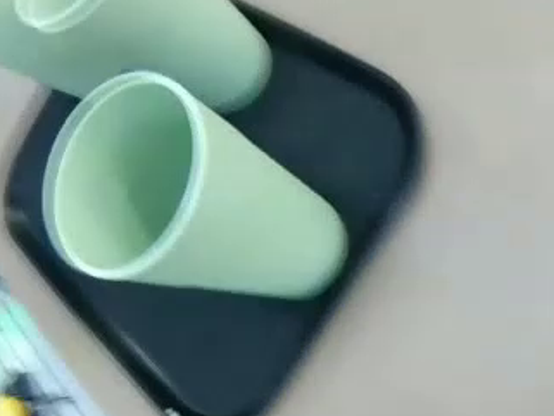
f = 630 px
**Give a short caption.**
Two cups on a tray

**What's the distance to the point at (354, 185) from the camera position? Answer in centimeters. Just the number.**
37.8

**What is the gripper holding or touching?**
No gripper can be clearly seen holding or touching anything.

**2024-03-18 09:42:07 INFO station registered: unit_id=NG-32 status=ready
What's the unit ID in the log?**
The unit ID is NG-32.

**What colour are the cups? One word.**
Green

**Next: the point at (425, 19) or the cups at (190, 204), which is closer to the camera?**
cups at (190, 204)

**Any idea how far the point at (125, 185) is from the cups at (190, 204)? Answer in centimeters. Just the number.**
8.9

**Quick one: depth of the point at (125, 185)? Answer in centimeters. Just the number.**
31.3

